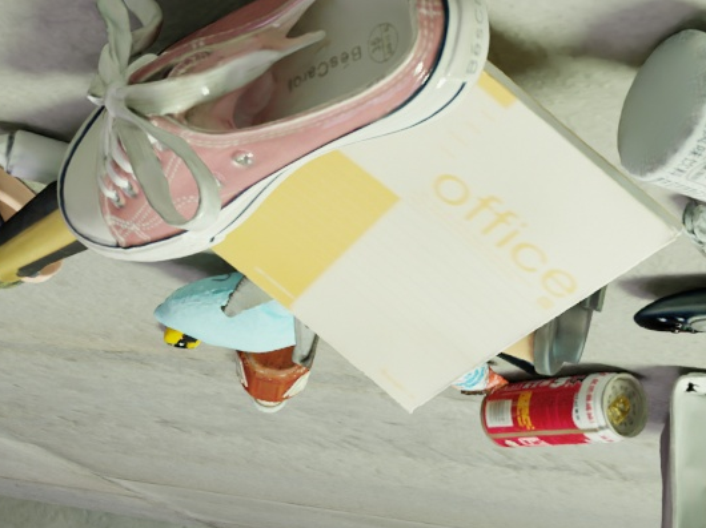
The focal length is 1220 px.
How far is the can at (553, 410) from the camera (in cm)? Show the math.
Edges: (480, 416), (647, 404)
True span ≈ 13.1 cm
Span in the image = √((647 − 480)² + (416 − 404)²) = 167 px
Depth = focal length × true span ÷ span in the image = 1220 × 13.1 ÷ 167 = 95.7 cm
